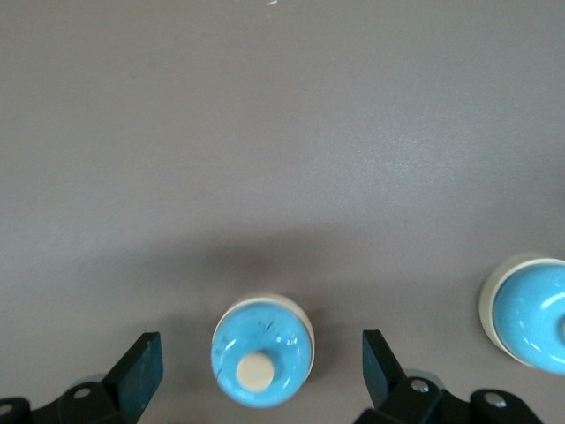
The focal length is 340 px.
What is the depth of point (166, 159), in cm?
22.4
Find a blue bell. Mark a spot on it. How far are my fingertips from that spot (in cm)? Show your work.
Where the fingertips would meet: at (261, 337), depth ≈ 16.4 cm
Blue bell: at (261, 352), depth ≈ 17.8 cm
Forward = object depth - fingertip depth = 17.8 - 16.4 = 1.4 cm
Right of the fingertips ≈ -0.1 cm
Down from the fingertips ≈ 1.3 cm
Distance = sqrt(forward^2 + right^2 + down^2) = sqrt(1.4^2 + (-0.1)^2 + 1.3^2) = 1.9 cm
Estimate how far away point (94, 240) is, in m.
0.23
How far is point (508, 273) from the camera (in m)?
0.20
